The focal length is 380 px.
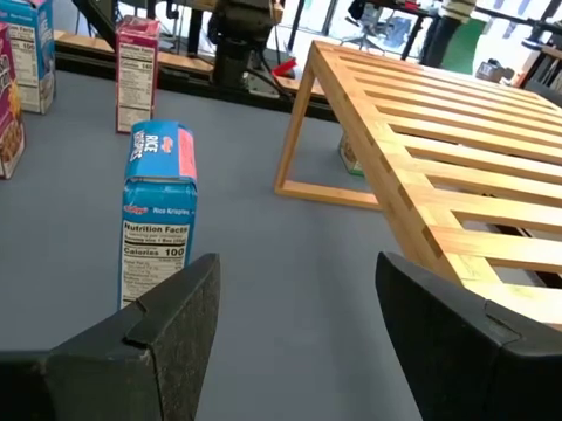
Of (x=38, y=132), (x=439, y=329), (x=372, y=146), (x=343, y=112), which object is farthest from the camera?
(x=38, y=132)

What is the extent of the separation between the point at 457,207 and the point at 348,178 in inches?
13.92

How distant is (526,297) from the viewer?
120 millimetres

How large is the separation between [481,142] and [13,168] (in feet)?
1.29

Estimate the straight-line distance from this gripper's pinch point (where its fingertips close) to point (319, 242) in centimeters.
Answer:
27.4

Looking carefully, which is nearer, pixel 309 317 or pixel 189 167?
pixel 189 167

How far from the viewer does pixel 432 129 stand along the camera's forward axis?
225 millimetres

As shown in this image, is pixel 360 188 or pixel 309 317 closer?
pixel 309 317

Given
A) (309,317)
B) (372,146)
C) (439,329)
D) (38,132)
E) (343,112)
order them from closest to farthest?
(439,329) → (372,146) → (343,112) → (309,317) → (38,132)

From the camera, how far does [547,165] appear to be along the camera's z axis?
229mm

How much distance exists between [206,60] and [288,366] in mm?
584

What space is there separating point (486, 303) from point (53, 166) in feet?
1.34

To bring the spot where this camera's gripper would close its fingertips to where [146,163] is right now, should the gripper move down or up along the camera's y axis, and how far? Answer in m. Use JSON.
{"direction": "up", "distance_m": 0.043}

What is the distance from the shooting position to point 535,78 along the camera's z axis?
347.4cm

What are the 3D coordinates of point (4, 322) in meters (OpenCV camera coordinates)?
(-0.178, 0.072, 0.239)

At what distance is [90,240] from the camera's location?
311 millimetres

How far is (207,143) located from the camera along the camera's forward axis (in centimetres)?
49.2

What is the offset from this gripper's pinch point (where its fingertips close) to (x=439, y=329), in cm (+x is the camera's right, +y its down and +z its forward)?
(2.5, 0.7, -3.0)

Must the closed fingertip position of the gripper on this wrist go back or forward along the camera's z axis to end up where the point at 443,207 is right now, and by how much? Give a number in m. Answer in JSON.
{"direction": "forward", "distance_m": 0.042}

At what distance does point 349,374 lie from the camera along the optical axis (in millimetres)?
272

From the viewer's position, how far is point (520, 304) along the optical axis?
117 millimetres

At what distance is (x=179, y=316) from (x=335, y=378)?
22.9 cm

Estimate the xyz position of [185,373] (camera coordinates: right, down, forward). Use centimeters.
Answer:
(-1.8, 3.0, 7.1)

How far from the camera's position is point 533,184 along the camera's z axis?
0.647 ft

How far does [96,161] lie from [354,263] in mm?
287

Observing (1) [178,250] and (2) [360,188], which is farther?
(2) [360,188]

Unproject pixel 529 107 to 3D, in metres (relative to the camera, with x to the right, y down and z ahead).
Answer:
(0.221, -0.092, 0.340)
